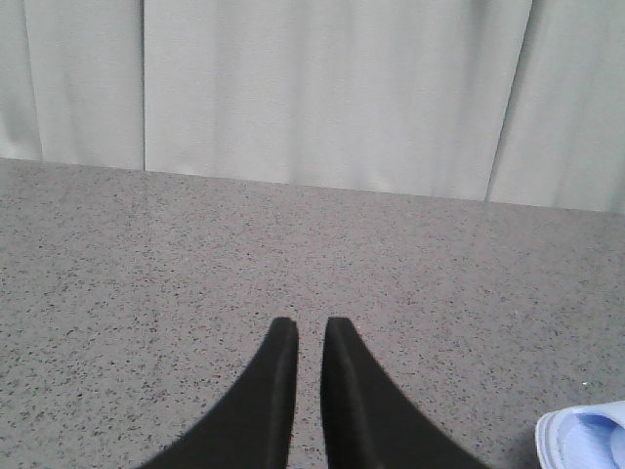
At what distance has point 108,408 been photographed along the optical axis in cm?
28.4

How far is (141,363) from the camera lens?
1.040ft

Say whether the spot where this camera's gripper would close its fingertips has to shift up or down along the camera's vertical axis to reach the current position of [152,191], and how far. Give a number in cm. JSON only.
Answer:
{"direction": "up", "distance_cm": 6.0}

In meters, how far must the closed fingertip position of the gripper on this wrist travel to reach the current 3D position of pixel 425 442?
0.051

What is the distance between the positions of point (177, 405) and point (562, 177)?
21.83 inches

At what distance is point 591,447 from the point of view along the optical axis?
0.269 metres

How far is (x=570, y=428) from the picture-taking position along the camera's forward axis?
0.891 feet

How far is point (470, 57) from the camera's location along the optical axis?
0.564 meters

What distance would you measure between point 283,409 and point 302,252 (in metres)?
0.387

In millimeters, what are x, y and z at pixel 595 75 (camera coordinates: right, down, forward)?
(336, -166, 579)

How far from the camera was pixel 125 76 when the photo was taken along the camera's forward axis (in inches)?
21.27

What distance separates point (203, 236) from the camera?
0.470m

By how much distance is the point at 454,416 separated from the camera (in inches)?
12.09

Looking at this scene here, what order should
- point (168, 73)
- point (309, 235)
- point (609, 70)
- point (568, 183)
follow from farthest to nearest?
1. point (568, 183)
2. point (609, 70)
3. point (168, 73)
4. point (309, 235)

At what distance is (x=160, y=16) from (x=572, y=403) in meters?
0.509

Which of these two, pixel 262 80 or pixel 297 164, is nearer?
pixel 262 80

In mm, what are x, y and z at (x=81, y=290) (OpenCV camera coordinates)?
(-180, 59, 377)

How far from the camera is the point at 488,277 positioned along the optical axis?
1.521 feet

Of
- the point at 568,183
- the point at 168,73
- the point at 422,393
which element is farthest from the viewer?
the point at 568,183

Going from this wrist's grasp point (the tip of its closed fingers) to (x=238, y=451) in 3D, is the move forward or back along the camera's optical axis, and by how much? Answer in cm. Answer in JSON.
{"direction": "back", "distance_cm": 5.2}

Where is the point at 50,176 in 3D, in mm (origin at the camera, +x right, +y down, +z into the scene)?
(-298, -44, 549)

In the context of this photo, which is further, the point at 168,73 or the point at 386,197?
the point at 386,197

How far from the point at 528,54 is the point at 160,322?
489mm

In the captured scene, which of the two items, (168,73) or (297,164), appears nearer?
(168,73)

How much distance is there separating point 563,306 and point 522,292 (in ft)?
0.114

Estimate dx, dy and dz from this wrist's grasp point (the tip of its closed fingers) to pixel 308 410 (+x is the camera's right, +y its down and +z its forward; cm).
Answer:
(-0.3, 8.7, 18.1)

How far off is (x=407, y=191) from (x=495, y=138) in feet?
0.407
